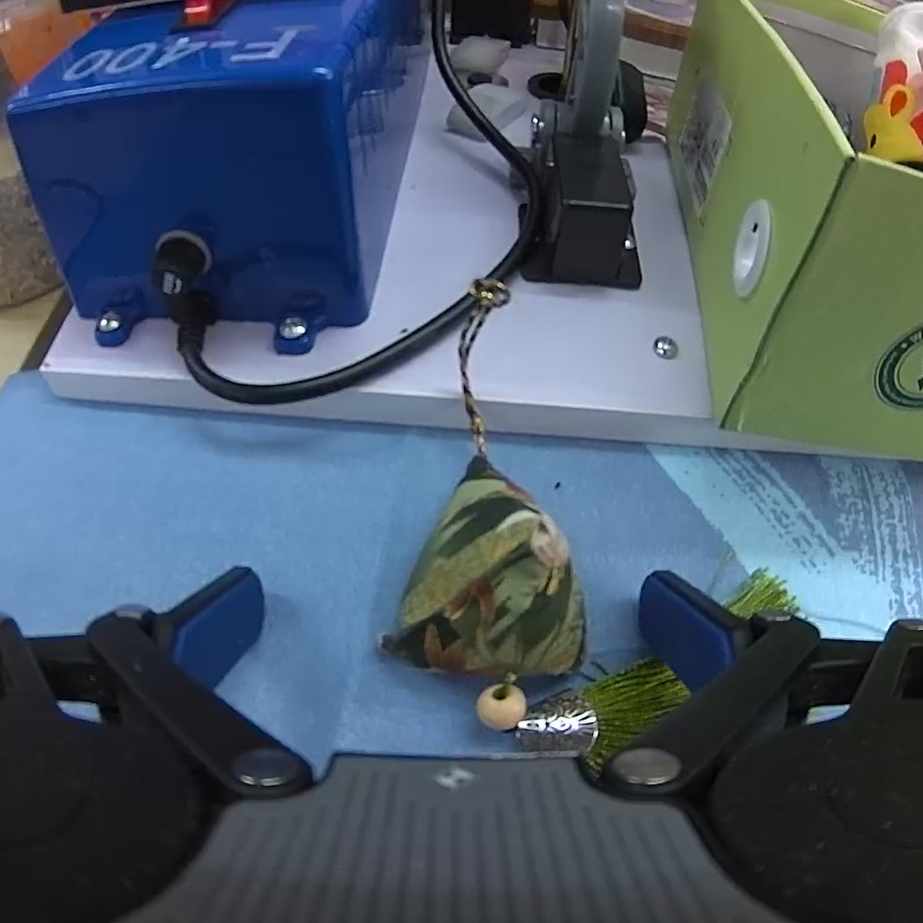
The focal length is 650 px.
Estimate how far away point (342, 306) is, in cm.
17.7
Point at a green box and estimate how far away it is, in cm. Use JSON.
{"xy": [875, 295], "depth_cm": 11.8}
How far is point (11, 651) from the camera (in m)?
0.071
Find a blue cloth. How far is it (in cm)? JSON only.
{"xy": [136, 451], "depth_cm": 17.3}
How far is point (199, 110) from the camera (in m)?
0.128
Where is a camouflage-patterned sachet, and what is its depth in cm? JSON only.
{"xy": [492, 591], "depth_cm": 11.9}
